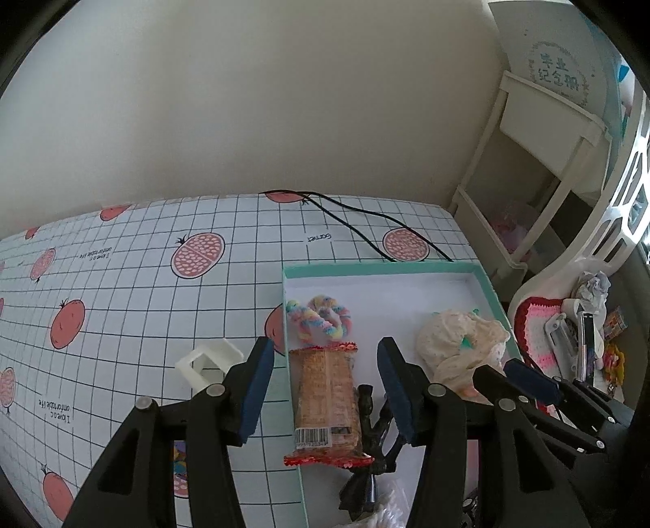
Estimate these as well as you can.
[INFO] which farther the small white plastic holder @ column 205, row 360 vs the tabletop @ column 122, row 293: tabletop
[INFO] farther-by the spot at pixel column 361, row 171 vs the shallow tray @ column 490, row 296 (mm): 178
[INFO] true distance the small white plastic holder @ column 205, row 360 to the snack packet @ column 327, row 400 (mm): 99
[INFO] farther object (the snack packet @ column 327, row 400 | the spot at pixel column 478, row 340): spot at pixel column 478, row 340
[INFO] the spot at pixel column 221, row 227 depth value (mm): 286
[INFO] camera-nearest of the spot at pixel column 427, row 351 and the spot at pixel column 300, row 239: spot at pixel column 427, row 351
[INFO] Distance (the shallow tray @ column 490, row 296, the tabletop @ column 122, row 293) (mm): 414
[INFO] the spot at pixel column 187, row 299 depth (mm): 221
